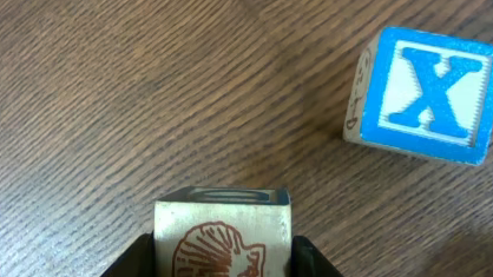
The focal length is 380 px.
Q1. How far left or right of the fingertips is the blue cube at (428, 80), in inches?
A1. Right 2 inches.

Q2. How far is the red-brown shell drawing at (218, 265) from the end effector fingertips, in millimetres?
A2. 12 millimetres.

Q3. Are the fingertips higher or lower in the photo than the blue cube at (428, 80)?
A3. Lower.

